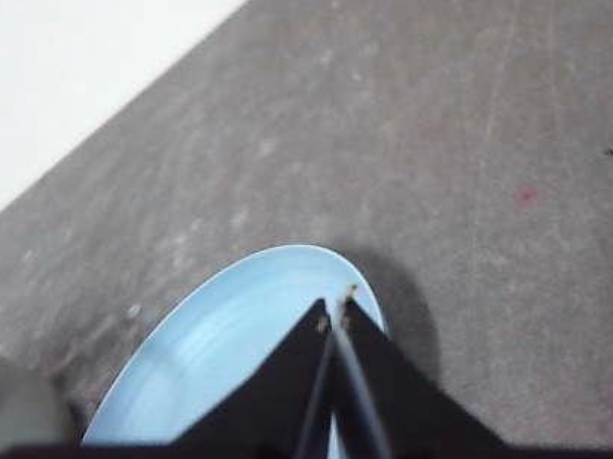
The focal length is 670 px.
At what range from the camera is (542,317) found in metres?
0.243

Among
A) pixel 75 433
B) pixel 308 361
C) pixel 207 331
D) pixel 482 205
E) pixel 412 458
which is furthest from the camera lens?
pixel 75 433

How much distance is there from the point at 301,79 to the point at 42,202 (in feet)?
1.441

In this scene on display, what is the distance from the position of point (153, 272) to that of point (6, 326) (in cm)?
22.5

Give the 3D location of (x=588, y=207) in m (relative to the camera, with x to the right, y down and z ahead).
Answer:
(0.109, -0.009, 0.256)

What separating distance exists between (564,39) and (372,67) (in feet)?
0.486

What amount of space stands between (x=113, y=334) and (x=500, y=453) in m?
0.444

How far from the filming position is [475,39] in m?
0.377

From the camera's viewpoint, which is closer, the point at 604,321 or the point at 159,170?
the point at 604,321

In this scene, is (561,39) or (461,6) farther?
(461,6)

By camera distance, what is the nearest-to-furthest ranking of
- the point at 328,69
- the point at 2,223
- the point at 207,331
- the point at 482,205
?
the point at 482,205, the point at 207,331, the point at 328,69, the point at 2,223

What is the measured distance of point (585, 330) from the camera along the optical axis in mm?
229

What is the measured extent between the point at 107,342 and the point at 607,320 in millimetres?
346

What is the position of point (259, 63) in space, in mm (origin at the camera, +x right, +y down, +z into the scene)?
(-42, -151, 599)

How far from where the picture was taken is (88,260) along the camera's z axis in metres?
0.593

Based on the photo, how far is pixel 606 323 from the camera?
0.737 ft

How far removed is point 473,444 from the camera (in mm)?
79

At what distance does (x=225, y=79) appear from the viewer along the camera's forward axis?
0.635 metres

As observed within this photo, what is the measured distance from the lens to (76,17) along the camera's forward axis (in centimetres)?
76.6

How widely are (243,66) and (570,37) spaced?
0.361m

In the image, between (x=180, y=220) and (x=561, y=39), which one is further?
(x=180, y=220)

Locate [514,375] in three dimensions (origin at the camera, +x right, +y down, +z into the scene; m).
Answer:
(0.073, 0.051, 0.238)

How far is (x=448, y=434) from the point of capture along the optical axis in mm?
82
